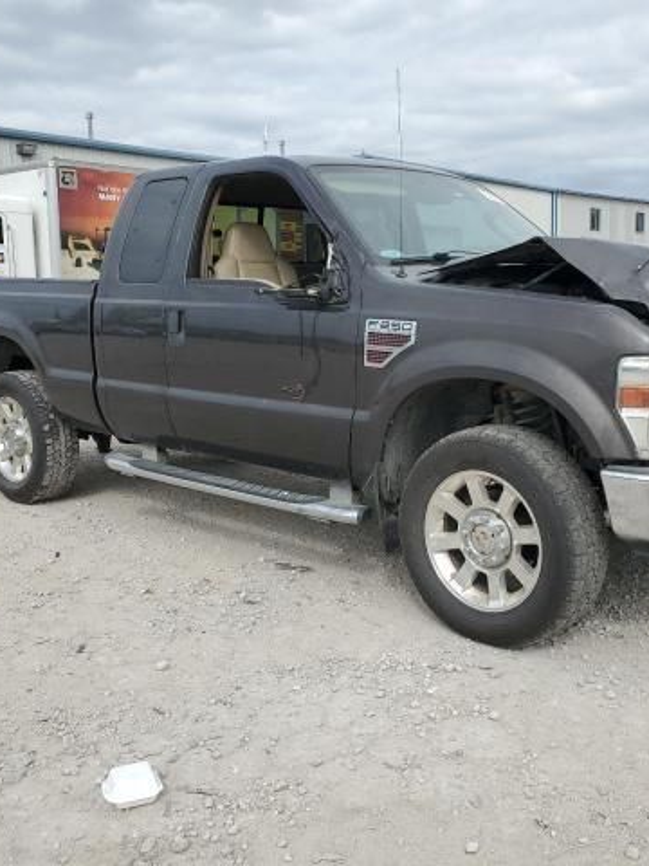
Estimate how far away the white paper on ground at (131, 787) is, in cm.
268.9
